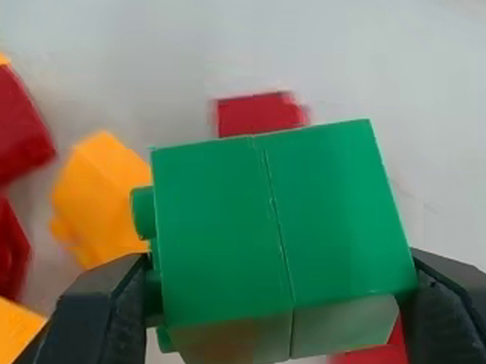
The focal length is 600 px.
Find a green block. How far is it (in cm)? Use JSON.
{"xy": [342, 233], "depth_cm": 9.5}
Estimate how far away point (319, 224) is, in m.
0.10
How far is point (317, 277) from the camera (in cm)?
9.2
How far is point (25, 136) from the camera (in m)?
0.21
